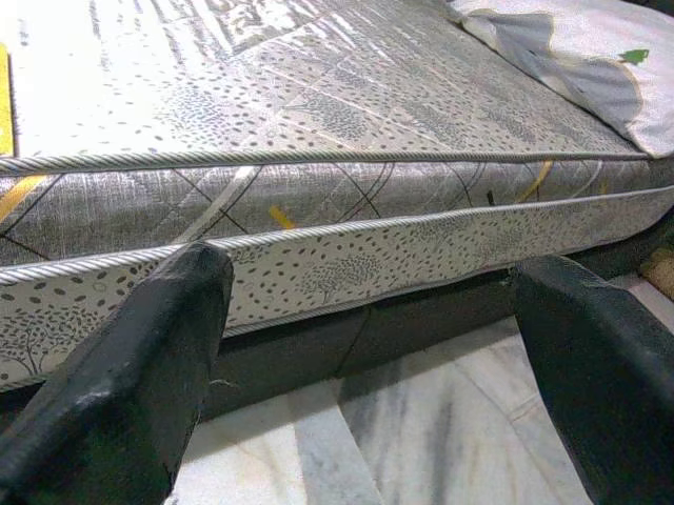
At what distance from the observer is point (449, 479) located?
0.683 metres

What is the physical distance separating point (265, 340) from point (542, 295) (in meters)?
0.467

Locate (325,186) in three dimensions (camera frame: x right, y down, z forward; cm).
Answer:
(-1.0, -5.8, 40.8)

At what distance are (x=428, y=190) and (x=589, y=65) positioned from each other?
620 mm

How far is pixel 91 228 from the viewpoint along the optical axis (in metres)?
0.310

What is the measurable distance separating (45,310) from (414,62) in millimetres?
650

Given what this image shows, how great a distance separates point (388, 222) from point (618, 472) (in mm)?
401

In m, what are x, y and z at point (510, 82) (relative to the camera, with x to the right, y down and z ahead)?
(0.347, -0.329, 0.849)

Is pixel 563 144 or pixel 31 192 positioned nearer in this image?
pixel 31 192

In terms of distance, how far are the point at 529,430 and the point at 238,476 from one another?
1.742ft

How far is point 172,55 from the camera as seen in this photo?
0.475m

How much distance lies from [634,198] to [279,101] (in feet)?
2.305

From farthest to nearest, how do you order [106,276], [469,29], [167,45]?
[469,29] > [167,45] > [106,276]

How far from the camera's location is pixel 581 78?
863 millimetres

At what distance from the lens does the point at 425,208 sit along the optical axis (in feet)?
1.605

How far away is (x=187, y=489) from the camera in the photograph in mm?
555

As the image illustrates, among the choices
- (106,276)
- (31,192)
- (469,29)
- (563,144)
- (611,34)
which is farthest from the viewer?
(469,29)

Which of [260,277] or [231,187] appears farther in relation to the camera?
[260,277]

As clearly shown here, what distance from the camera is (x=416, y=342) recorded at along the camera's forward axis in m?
0.793

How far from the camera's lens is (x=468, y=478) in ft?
2.276

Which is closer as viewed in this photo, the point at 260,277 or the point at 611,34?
the point at 260,277

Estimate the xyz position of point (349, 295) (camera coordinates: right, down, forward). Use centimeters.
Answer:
(1.6, 6.0, 54.2)

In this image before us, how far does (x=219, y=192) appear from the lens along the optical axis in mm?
352
